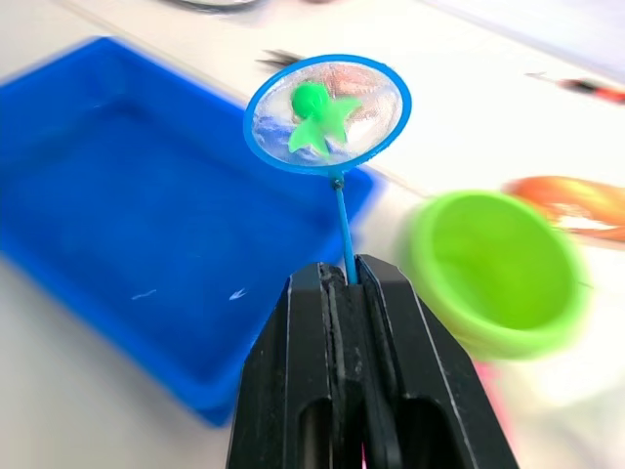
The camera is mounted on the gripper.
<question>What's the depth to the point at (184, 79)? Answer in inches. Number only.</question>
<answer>13.3</answer>
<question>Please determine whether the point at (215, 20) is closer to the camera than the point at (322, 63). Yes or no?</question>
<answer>No.</answer>
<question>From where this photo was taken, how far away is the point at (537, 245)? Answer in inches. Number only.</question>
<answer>10.5</answer>
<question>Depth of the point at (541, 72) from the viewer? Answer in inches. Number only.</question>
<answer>22.4</answer>
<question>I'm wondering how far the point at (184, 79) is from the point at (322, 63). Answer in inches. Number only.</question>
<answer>8.0</answer>
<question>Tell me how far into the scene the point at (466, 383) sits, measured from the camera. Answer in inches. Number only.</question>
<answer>2.3</answer>
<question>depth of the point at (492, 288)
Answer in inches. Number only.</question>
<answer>11.4</answer>
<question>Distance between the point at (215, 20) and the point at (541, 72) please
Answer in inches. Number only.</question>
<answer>19.2</answer>
